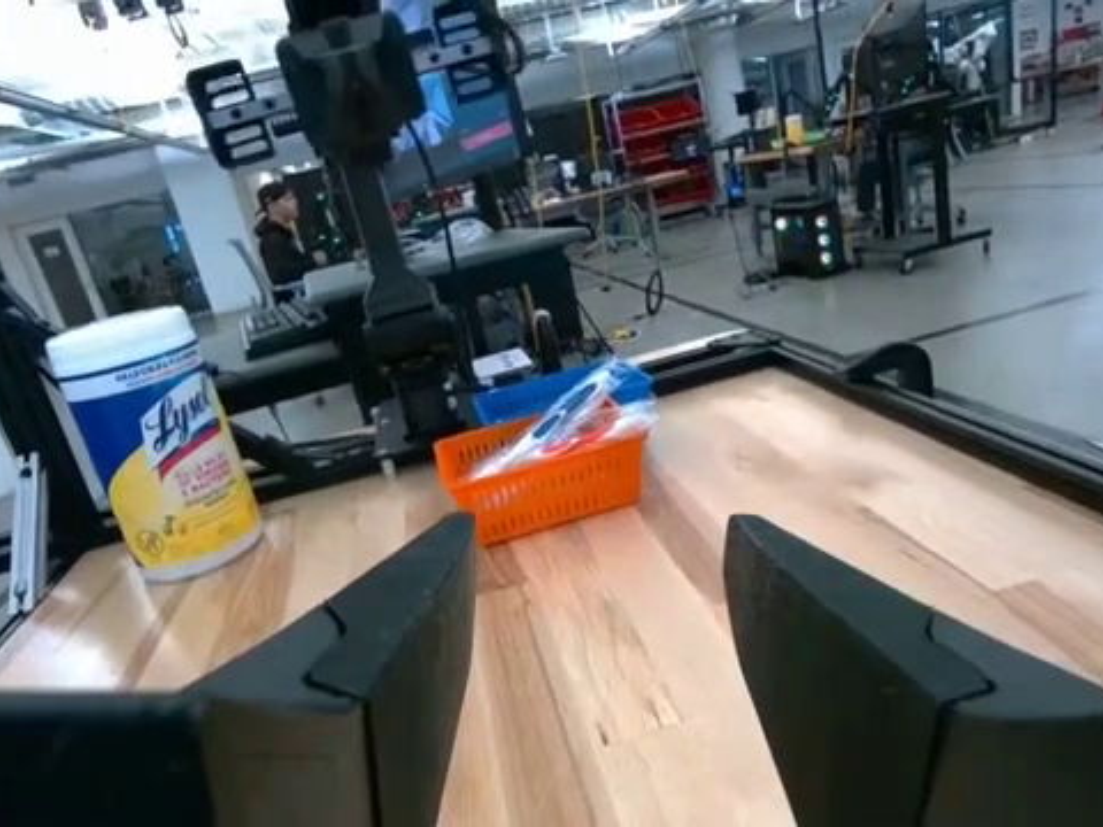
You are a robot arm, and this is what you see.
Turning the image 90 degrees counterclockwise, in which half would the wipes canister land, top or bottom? Bottom
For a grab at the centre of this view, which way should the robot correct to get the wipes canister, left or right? Left
